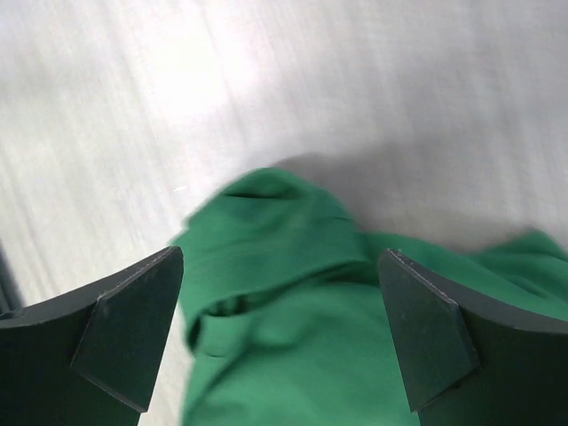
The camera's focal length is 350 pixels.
Operator: How far are the pincers' tips from the green cloth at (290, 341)?
Robot: 7.2cm
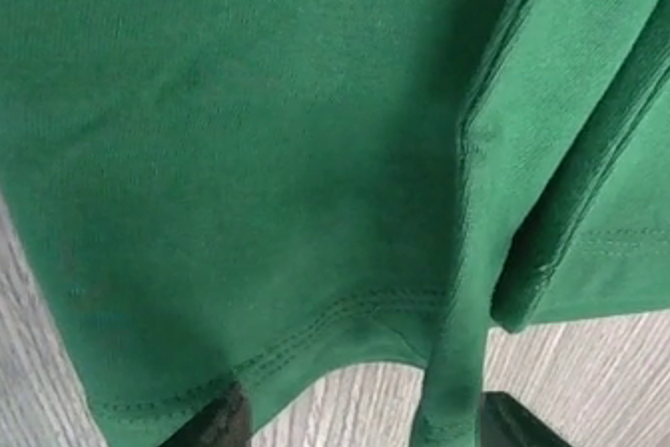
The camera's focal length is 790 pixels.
Operator: How far are the pincers' tips from the green cloth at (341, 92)?
Robot: 5.7cm
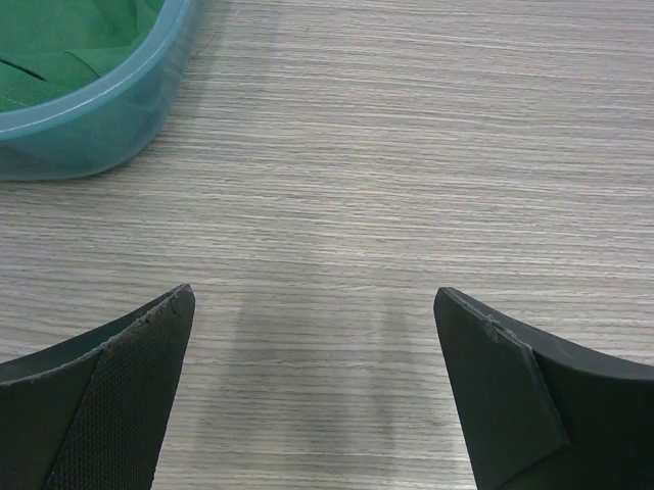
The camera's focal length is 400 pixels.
Operator: How far are the pincers' tips from the green fabric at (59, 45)?
Robot: 22.5cm
